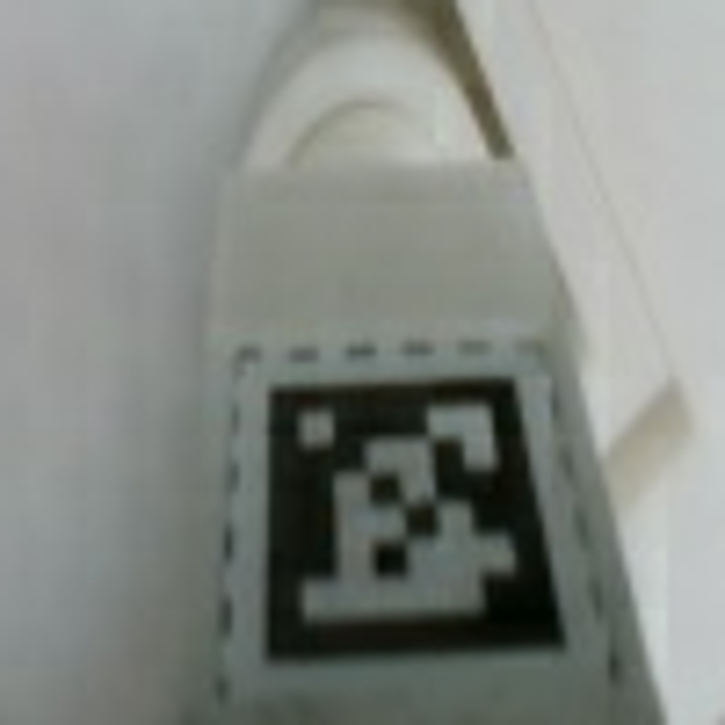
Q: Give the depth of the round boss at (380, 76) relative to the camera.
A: 13.8 centimetres
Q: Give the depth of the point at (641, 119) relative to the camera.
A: 13.1 centimetres
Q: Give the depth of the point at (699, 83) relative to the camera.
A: 13.1 centimetres
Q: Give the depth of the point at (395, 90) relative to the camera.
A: 13.8 centimetres
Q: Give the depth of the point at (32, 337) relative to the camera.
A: 15.8 centimetres
